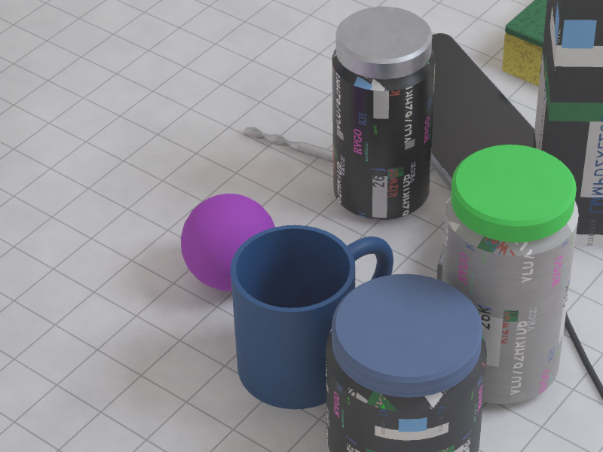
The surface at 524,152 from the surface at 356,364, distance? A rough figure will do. approx 15 cm
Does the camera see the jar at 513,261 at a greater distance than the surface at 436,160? No.
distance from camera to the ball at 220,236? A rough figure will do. 94 cm.
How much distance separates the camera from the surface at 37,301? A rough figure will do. I'd say 97 cm.
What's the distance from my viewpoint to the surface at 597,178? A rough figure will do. The camera is 96 cm from the surface at 597,178.
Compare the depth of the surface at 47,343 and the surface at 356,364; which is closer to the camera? The surface at 356,364 is closest.
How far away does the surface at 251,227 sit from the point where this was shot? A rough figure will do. 94 cm.
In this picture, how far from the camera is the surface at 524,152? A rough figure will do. Around 85 cm.
